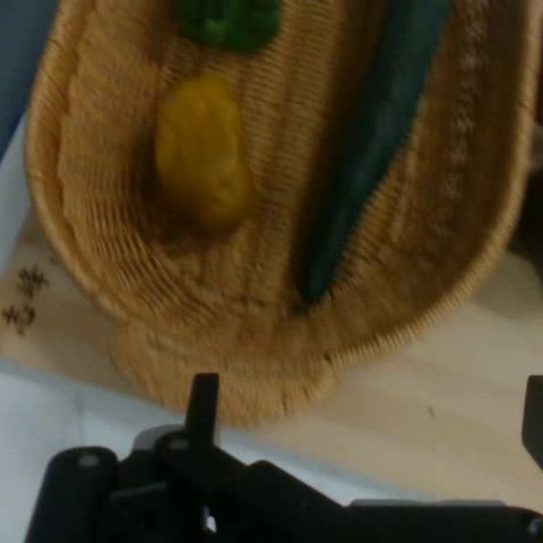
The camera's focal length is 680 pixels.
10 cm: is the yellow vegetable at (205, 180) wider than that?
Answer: No.
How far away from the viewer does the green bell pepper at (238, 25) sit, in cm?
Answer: 43.0
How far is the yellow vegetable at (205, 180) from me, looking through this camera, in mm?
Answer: 379
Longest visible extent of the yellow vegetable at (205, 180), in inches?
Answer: 3.4
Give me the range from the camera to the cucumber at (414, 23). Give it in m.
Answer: 0.385
